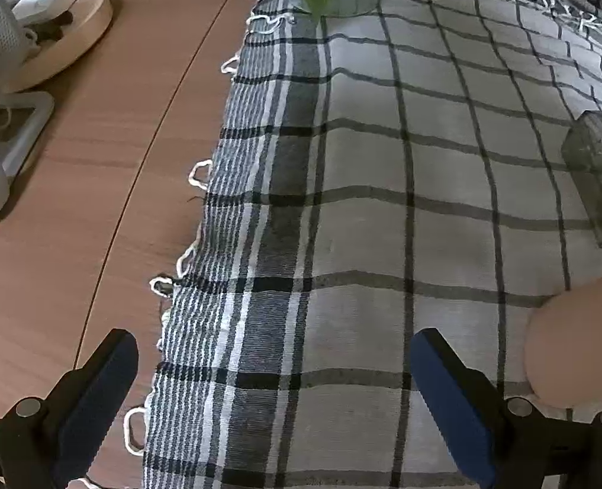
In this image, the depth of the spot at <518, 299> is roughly 19.3 centimeters.
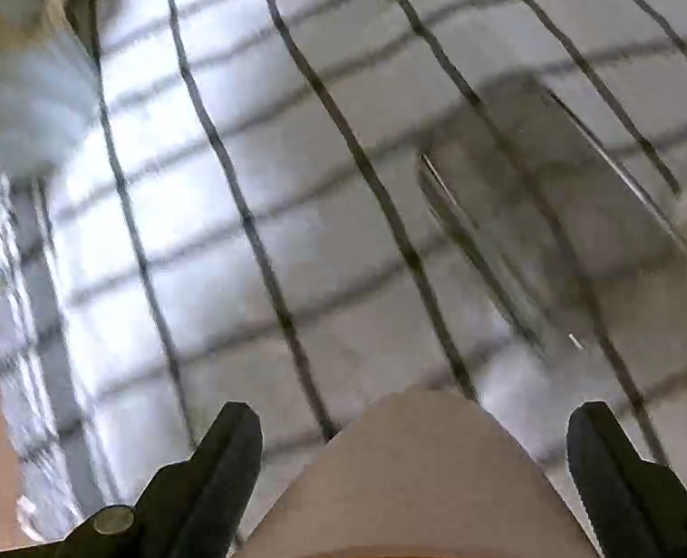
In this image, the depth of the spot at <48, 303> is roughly 28.3 centimeters.
